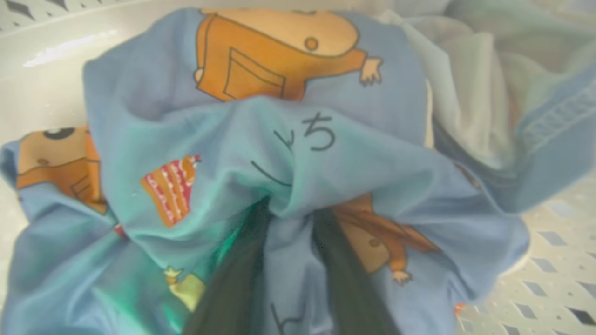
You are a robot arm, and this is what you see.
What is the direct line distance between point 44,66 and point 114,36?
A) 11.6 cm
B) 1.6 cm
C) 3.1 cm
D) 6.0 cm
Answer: C)
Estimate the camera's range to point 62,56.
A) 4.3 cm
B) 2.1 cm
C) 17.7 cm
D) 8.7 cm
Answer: D)
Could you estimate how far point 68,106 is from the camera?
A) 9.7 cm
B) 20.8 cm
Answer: A)
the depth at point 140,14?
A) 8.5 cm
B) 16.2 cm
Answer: A)
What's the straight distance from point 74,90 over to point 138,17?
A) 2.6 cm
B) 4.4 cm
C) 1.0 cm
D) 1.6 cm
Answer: B)
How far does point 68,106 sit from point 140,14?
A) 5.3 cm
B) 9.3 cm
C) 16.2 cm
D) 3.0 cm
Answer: A)
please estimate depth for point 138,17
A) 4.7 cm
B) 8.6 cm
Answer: B)
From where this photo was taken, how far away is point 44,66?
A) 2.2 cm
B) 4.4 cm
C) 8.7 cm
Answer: C)
